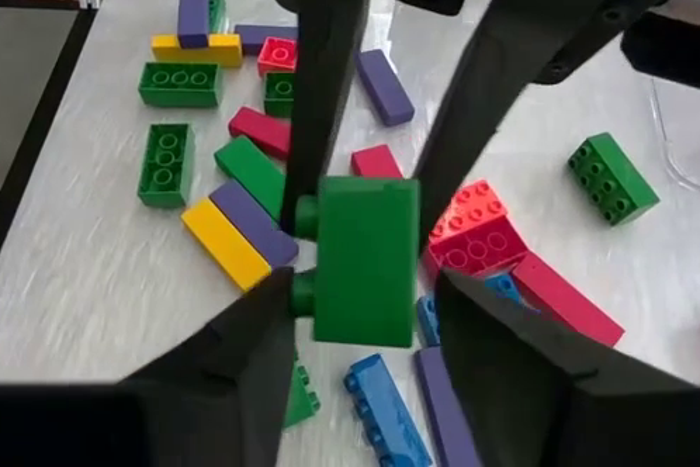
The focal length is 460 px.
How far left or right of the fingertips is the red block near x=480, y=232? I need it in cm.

right by 10.5 centimeters

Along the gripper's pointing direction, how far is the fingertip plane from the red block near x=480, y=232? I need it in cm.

20.3 centimeters

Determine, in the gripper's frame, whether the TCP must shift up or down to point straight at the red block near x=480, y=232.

down

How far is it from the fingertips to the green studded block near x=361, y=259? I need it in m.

0.019 meters

